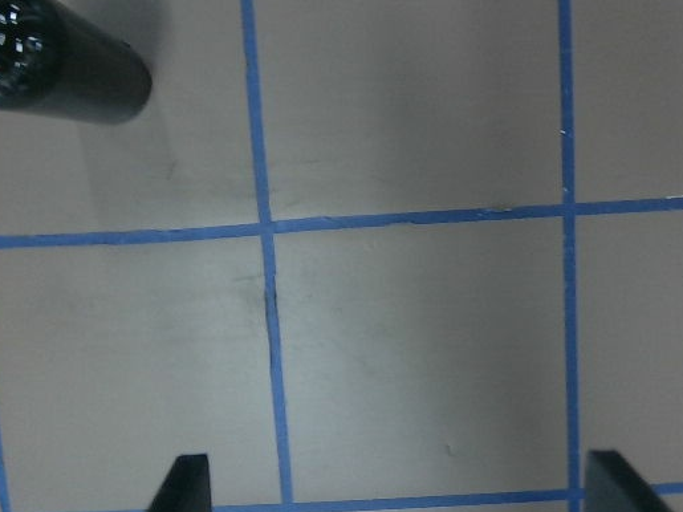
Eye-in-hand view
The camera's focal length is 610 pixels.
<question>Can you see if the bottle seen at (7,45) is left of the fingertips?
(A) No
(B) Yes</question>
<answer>B</answer>
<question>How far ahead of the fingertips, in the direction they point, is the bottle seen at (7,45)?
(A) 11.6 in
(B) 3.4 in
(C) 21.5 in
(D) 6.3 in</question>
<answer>D</answer>
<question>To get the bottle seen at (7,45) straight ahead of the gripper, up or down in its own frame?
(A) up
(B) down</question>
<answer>A</answer>
